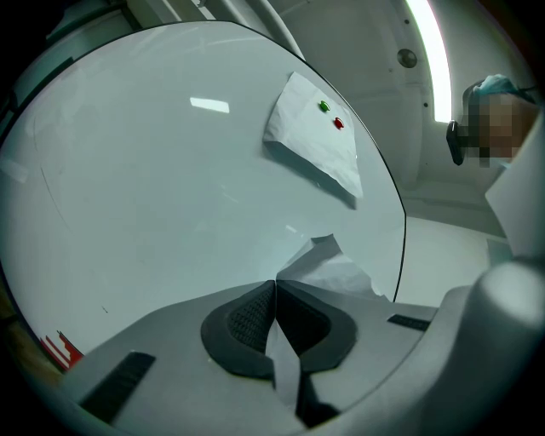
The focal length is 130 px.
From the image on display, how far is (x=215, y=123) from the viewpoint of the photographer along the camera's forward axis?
11.7cm

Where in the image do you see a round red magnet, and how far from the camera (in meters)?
(337, 123), 0.240 meters

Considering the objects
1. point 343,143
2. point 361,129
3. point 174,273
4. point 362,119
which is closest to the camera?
point 174,273

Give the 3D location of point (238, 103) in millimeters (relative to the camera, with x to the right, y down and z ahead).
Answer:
(-46, -151, 134)

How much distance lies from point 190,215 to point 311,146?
17.5 centimetres

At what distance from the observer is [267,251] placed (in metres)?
0.127

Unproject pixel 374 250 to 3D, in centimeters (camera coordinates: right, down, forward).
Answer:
(22.7, 7.6, 24.1)

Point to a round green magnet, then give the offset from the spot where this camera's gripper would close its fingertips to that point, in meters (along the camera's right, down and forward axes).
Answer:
(324, 107), offset (0.105, -0.300, 0.116)

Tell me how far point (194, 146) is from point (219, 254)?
0.107 m

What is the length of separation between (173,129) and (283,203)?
0.475 ft

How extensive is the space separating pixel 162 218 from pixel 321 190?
19.0 centimetres

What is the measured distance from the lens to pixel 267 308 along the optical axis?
8.7 cm

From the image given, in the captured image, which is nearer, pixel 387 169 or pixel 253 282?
pixel 253 282

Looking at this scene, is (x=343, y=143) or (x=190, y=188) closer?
(x=190, y=188)

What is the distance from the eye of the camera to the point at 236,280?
10.8 cm

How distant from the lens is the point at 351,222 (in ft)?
0.672

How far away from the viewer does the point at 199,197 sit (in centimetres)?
10.4

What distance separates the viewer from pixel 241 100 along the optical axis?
0.449ft

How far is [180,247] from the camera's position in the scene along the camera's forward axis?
0.091 metres
